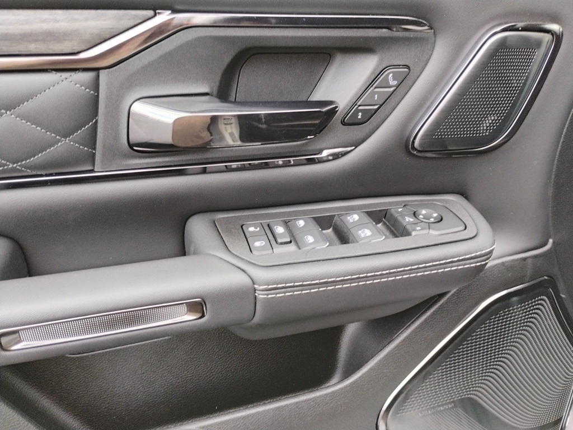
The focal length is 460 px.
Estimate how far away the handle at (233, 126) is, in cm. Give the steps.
Opposite edges: (128, 121), (336, 113)
True size ≈ 16.1 cm
Apparent size = √((336 − 128)² + (121 − 113)²) = 208 px
Depth = focal length × true size ÷ apparent size = 460 × 16.1 ÷ 208 = 35.6 cm
